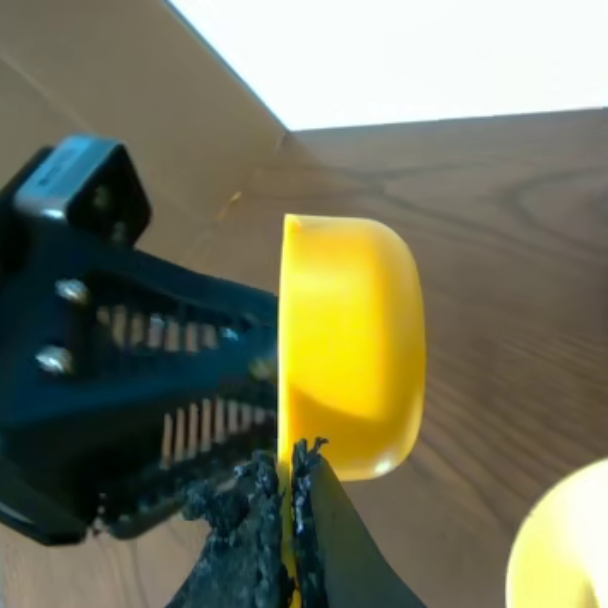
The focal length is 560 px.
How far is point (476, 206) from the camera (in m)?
0.518
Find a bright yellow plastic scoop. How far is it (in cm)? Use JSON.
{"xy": [351, 331], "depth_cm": 11.4}
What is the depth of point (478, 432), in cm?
38.6
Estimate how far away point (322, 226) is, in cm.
12.9
